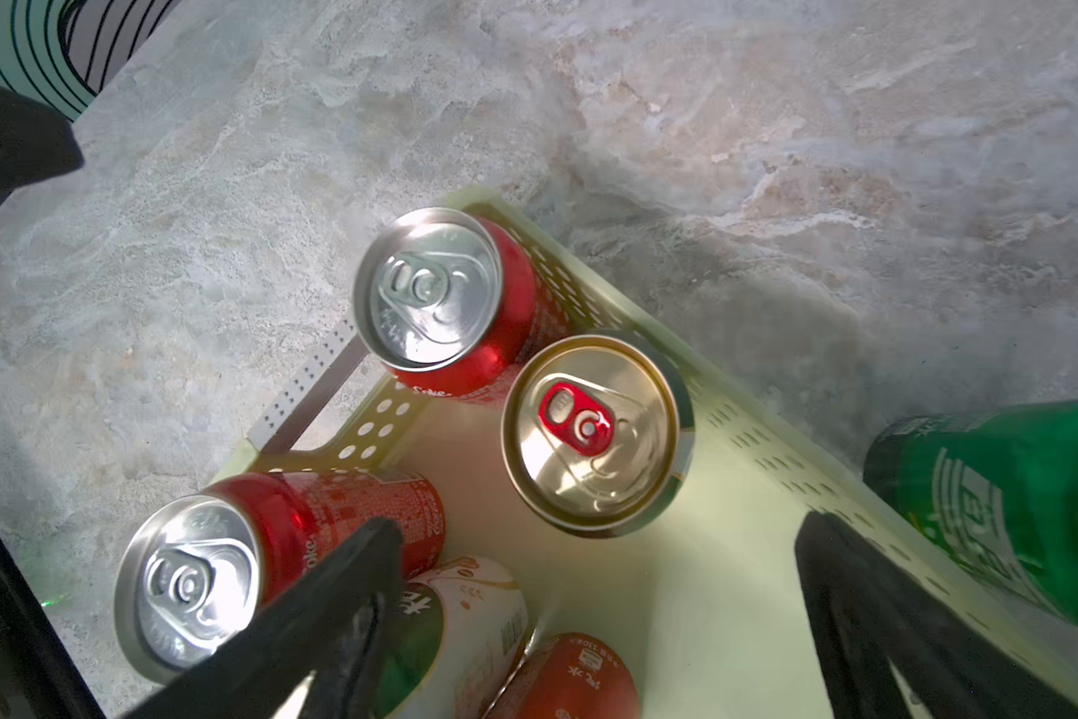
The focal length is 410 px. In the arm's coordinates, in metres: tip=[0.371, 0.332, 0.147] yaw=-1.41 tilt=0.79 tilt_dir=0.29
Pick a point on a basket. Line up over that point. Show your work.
Basket: at (685, 592)
Spot straight below the gripper: (626, 550)
Error right in the picture ≈ 0.029 m
Error up in the picture ≈ -0.018 m
Picture right, in the arm's axes = (cos(yaw), sin(yaw)) = (cos(-1.41), sin(-1.41)) = (0.160, -0.987)
Picture up, in the arm's axes = (-sin(yaw), cos(yaw)) = (0.987, 0.160)
Move = error right · picture right + error up · picture up = 0.029 · (0.160, -0.987) + (-0.018) · (0.987, 0.160) = (-0.013, -0.032) m
New position = tip + move = (0.371, 0.332) + (-0.013, -0.032) = (0.358, 0.300) m
Length of the move = √((-0.013)² + (-0.032)²) = 0.035 m
Lined up before moving (within 0.02 m)? 0.035 ≥ 0.02, so no
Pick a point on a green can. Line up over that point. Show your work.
Green can: at (1037, 490)
Spot straight below the gripper: (626, 550)
Error right in the picture ≈ 0.123 m
Error up in the picture ≈ 0.024 m
Picture right, in the arm's axes = (cos(yaw), sin(yaw)) = (cos(-1.41), sin(-1.41)) = (0.160, -0.987)
Picture up, in the arm's axes = (-sin(yaw), cos(yaw)) = (0.987, 0.160)
Move = error right · picture right + error up · picture up = 0.123 · (0.160, -0.987) + 0.024 · (0.987, 0.160) = (0.043, -0.118) m
New position = tip + move = (0.371, 0.332) + (0.043, -0.118) = (0.414, 0.214) m
Length of the move = √(0.043² + (-0.118)²) = 0.126 m
Lined up before moving (within 0.02 m)? 0.126 ≥ 0.02, so no
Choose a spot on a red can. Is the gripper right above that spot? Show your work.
Red can: at (459, 313)
Spot straight below the gripper: (626, 550)
Error right in the picture ≈ -0.048 m
Error up in the picture ≈ 0.076 m
Picture right, in the arm's axes = (cos(yaw), sin(yaw)) = (cos(-1.41), sin(-1.41)) = (0.160, -0.987)
Picture up, in the arm's axes = (-sin(yaw), cos(yaw)) = (0.987, 0.160)
Move = error right · picture right + error up · picture up = -0.048 · (0.160, -0.987) + 0.076 · (0.987, 0.160) = (0.067, 0.060) m
New position = tip + move = (0.371, 0.332) + (0.067, 0.060) = (0.438, 0.392) m
Length of the move = √(0.067² + 0.060²) = 0.090 m
Lined up (within 0.02 m)? 0.090 ≥ 0.02, so no
